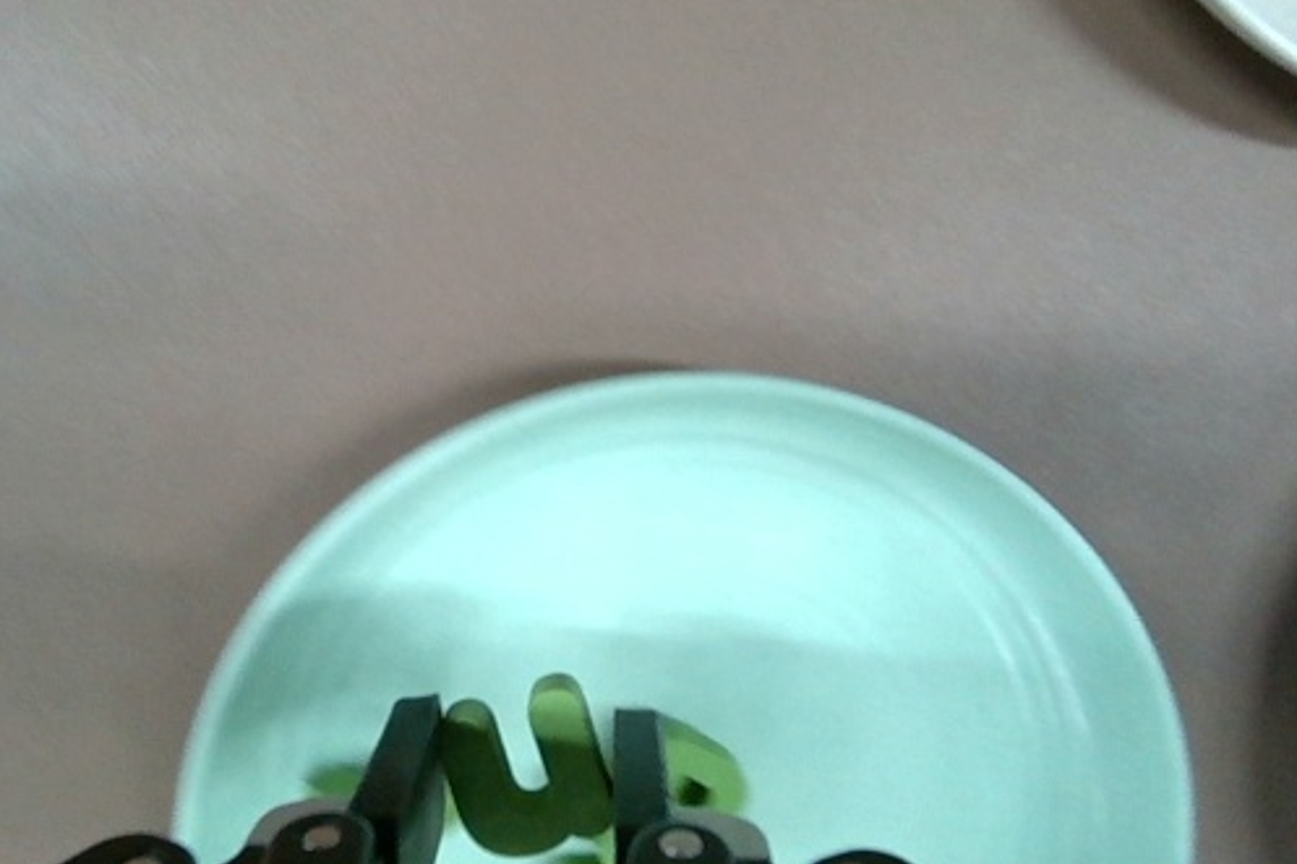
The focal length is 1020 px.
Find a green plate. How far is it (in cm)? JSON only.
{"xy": [776, 562], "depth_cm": 20.9}
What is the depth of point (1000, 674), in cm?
21.0
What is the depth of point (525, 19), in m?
0.199
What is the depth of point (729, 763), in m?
0.206
